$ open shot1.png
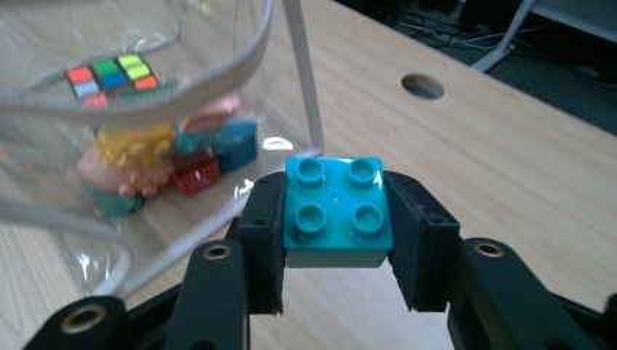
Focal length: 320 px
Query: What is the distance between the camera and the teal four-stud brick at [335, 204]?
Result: 0.094 m
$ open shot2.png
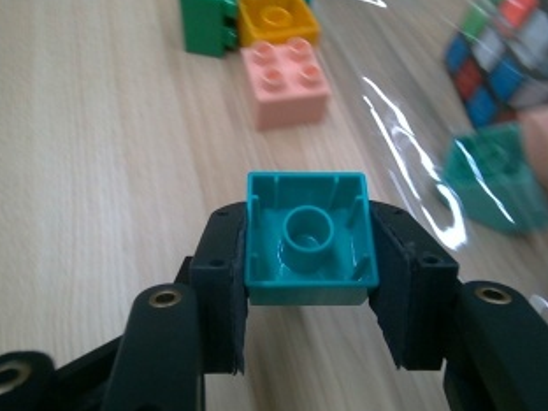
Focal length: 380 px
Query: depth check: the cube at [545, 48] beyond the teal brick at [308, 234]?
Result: Yes
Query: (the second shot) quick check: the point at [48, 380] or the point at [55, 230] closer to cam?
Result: The point at [48, 380]
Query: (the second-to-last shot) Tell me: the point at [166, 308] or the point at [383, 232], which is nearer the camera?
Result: The point at [166, 308]
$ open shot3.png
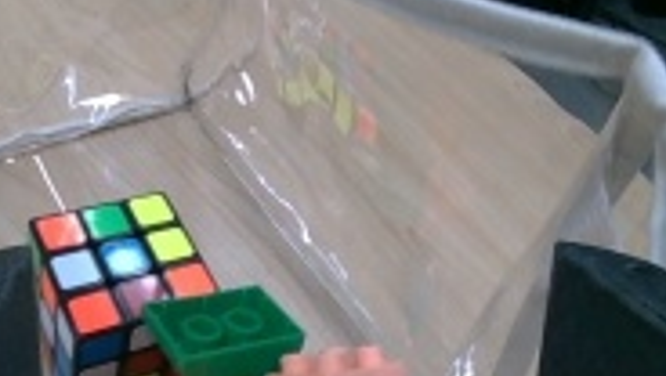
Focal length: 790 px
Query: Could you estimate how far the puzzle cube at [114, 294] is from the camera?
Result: 0.265 m
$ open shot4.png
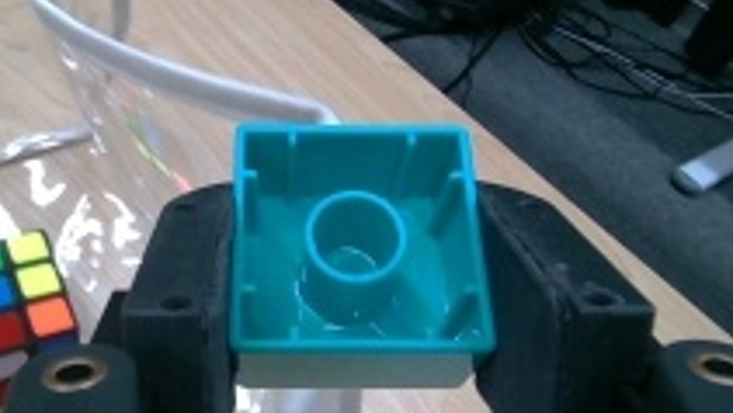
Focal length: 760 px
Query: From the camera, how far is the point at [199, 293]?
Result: 0.074 m
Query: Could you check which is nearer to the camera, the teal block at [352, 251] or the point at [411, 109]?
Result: The teal block at [352, 251]
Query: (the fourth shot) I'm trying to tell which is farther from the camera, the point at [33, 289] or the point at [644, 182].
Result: The point at [644, 182]
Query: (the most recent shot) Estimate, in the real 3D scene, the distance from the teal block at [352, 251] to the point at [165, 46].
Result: 0.438 m
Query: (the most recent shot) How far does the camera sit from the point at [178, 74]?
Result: 0.183 m
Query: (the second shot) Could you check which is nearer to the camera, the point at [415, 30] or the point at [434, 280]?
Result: The point at [434, 280]
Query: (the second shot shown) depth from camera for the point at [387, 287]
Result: 0.082 m
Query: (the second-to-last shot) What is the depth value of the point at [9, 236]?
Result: 0.336 m
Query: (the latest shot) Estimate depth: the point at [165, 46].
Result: 0.505 m
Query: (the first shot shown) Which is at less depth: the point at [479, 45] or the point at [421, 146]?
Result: The point at [421, 146]
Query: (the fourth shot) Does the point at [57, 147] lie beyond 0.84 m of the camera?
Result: No
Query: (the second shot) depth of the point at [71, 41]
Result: 0.188 m
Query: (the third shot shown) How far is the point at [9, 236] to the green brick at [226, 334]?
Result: 0.134 m
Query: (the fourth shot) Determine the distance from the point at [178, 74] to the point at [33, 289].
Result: 0.149 m
